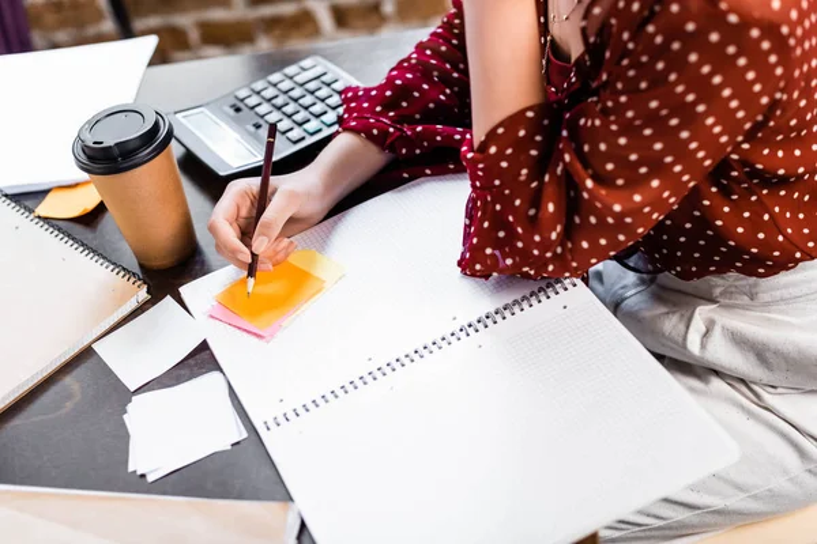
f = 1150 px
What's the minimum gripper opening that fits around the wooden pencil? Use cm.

0.7 centimetres

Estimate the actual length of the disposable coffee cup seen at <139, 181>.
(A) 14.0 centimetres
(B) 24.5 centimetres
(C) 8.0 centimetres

(A) 14.0 centimetres

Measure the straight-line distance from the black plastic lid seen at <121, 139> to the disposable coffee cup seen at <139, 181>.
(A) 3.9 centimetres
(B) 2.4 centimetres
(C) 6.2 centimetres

(A) 3.9 centimetres

